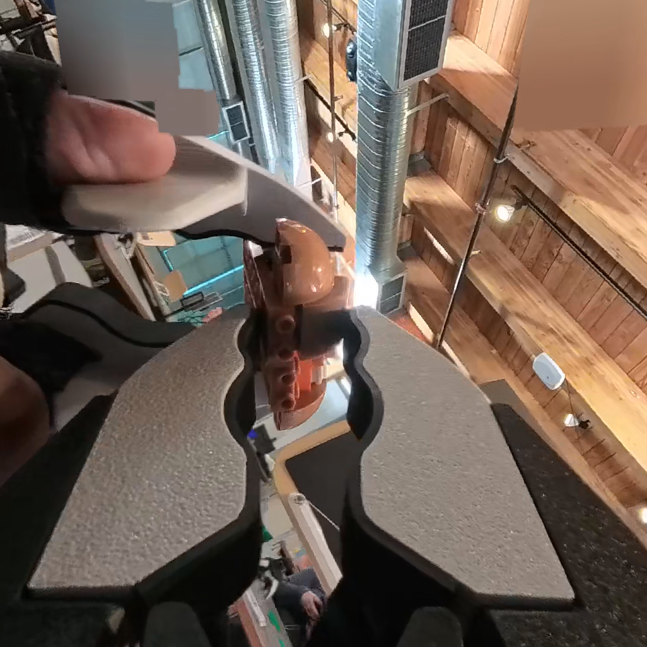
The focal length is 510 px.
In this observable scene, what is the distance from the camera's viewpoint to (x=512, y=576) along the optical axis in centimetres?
6.5

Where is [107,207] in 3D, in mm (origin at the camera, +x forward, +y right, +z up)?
(101, -44, 23)

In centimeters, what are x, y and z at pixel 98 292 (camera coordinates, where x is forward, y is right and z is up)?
(15.7, -7.1, 0.9)

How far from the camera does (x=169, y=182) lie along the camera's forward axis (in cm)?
11.6

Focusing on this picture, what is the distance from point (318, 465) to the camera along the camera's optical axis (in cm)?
64.2

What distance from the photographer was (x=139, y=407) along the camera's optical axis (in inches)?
3.53

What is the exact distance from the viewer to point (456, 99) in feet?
11.306

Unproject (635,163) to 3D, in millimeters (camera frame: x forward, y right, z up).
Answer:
(2905, 1694, 864)

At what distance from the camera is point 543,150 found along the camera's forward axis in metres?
3.069

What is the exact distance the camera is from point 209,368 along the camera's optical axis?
0.101 metres

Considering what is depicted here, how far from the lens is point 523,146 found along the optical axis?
3095 millimetres

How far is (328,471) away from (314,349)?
0.537 metres

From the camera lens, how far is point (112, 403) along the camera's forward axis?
90mm
